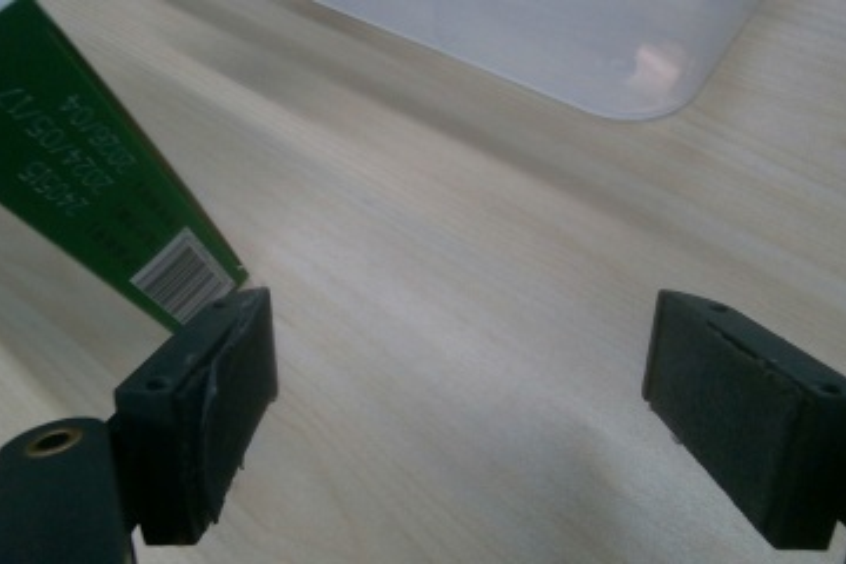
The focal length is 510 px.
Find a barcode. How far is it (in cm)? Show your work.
Pixel: (184, 278)
Opposite edges: (158, 304), (210, 256)
Span in the image = sqrt((210 - 158)^2 + (304 - 256)^2) = 71 px
Real span: about 1.8 cm
Depth = focal length * real span / span in the image = 510 * 1.8 / 71 = 12.9 cm
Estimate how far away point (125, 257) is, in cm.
11.8
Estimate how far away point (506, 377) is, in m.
0.139
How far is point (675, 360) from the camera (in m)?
0.090
